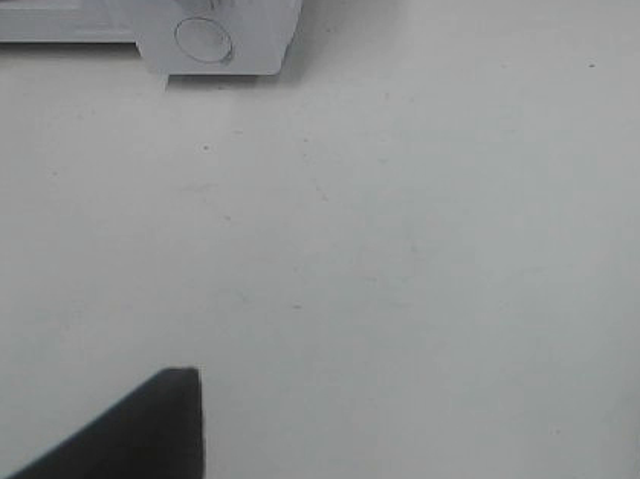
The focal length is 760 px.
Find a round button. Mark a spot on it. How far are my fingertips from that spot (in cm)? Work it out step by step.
Where the fingertips would meet: pixel (427, 419), depth ≈ 12.0 cm
Round button: pixel (203, 38), depth ≈ 50.4 cm
Forward = object depth - fingertip depth = 50.4 - 12.0 = 38.4 cm
Right of the fingertips ≈ -14.6 cm
Down from the fingertips ≈ -15.2 cm
Total distance = sqrt(forward^2 + right^2 + down^2) = sqrt(38.4^2 + (-14.6)^2 + (-15.2)^2) = 43.8 cm
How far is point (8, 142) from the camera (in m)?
0.513
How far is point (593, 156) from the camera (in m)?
0.486
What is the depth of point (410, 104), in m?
0.525
